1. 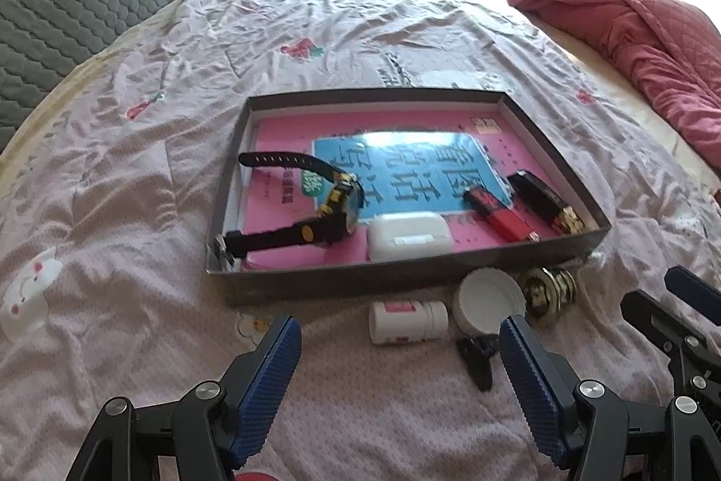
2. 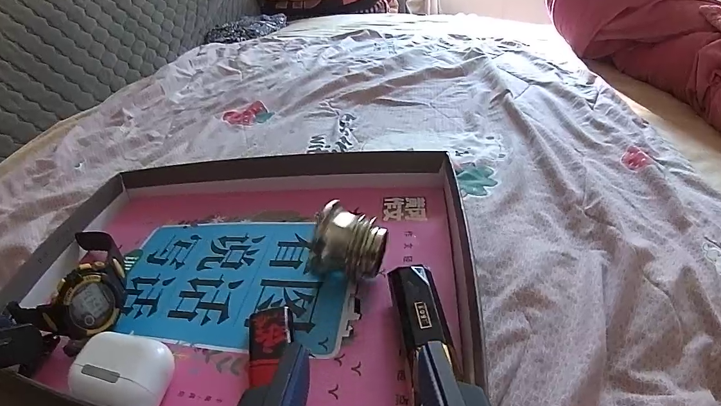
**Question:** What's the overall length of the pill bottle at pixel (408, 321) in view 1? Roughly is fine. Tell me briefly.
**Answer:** It's 5 cm long.

